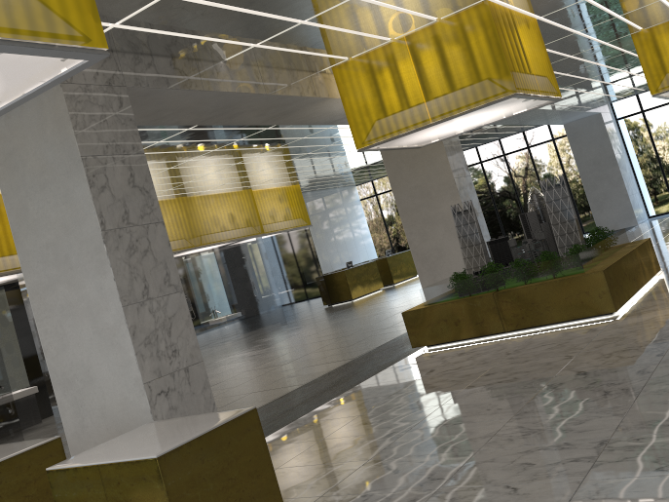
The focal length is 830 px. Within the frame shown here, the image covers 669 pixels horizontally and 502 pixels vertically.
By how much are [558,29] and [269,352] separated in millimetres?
11441

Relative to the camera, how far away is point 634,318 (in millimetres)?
15529

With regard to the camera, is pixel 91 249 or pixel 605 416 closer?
pixel 605 416

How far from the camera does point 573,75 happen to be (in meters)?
30.8

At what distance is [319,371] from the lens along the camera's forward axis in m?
18.2

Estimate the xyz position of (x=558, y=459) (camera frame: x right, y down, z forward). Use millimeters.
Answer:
(1911, 1868, 8299)

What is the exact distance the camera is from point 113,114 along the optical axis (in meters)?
11.0

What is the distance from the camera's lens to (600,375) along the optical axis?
1154cm

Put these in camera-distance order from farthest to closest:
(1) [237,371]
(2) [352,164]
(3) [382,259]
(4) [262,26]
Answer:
1. (3) [382,259]
2. (2) [352,164]
3. (1) [237,371]
4. (4) [262,26]

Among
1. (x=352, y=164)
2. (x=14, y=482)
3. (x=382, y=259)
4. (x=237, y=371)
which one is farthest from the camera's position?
(x=382, y=259)

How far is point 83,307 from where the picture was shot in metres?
10.5

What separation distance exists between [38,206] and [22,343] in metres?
12.7

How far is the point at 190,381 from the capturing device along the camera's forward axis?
1107 cm

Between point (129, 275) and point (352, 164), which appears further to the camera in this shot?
point (352, 164)

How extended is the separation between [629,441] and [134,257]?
5778mm

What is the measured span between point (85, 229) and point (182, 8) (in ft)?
10.4

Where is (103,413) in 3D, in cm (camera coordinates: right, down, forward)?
(-296, 215, 1056)

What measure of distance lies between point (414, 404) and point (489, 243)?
28.7ft

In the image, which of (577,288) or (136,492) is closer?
(136,492)

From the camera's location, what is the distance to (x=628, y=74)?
116ft

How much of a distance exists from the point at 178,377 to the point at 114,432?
1108 millimetres

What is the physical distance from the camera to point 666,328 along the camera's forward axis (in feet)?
45.3

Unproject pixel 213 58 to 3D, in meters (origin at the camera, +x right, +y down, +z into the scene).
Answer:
(-1.92, -3.15, 13.61)
